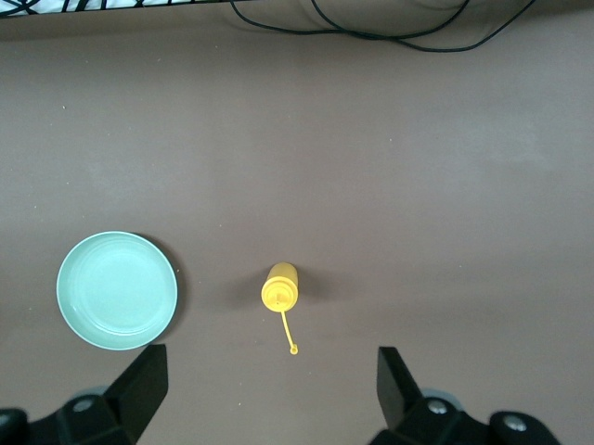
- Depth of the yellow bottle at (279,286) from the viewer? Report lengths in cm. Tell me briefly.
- The camera is 46.0 centimeters from the yellow bottle at (279,286).
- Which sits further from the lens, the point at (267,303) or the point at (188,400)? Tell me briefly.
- That would be the point at (188,400).
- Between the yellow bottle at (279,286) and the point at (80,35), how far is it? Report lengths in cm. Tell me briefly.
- That's roughly 53.2 centimeters.
